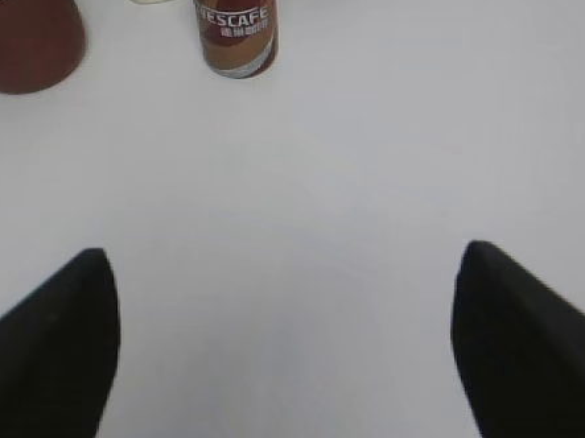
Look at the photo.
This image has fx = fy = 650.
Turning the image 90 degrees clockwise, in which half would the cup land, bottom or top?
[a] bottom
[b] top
b

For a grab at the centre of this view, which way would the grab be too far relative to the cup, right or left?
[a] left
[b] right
b

